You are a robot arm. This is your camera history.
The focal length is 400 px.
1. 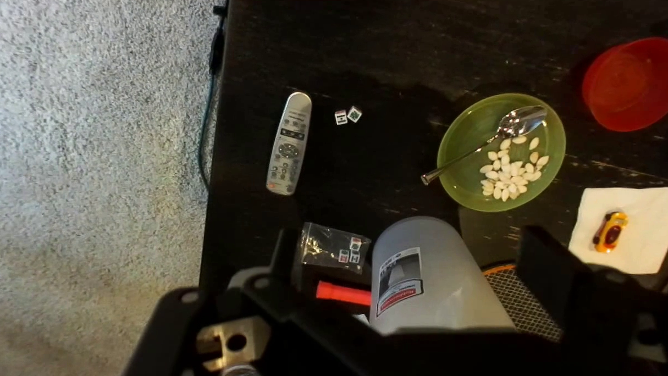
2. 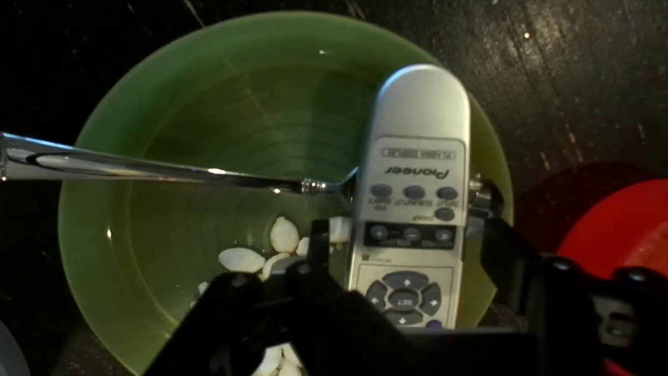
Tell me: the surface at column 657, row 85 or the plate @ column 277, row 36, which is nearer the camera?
The plate @ column 277, row 36.
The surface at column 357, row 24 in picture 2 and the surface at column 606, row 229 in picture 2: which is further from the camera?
The surface at column 606, row 229 in picture 2.
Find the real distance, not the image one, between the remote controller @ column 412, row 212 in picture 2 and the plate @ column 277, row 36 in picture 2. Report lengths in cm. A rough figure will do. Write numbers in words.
Eight centimetres.
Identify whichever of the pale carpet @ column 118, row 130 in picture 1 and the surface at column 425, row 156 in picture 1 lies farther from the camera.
The pale carpet @ column 118, row 130 in picture 1.
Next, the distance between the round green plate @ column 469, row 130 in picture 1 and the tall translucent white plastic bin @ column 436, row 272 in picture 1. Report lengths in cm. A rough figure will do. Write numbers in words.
Twenty-three centimetres.
